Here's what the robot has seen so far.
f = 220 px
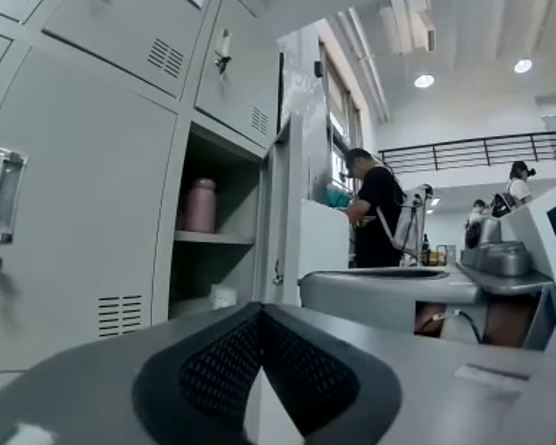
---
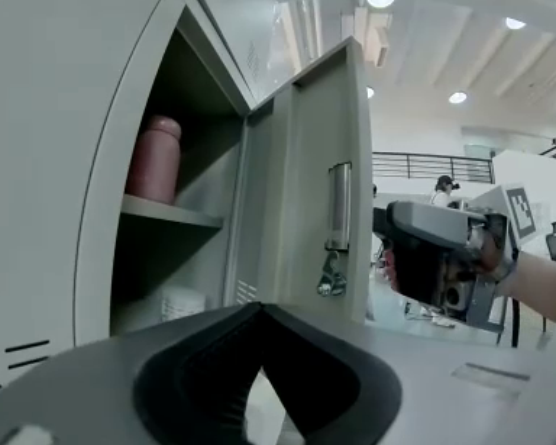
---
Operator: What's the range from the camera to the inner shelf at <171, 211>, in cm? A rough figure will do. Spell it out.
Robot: twenty-six centimetres
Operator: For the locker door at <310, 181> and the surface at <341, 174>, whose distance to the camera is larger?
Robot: the locker door at <310, 181>
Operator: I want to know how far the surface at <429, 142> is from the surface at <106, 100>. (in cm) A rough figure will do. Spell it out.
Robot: seven hundred twenty-one centimetres
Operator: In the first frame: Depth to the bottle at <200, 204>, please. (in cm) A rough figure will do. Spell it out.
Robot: fifty centimetres
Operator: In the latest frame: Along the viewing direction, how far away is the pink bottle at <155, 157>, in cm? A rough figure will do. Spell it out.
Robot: twenty-eight centimetres
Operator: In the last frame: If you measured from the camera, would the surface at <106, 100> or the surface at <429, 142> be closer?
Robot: the surface at <106, 100>
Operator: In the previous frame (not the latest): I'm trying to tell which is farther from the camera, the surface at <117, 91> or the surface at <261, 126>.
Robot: the surface at <261, 126>
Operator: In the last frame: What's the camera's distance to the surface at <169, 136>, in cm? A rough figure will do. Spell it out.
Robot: twenty-nine centimetres
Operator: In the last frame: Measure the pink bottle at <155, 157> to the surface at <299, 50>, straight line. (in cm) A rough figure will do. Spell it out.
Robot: four hundred eighty-four centimetres
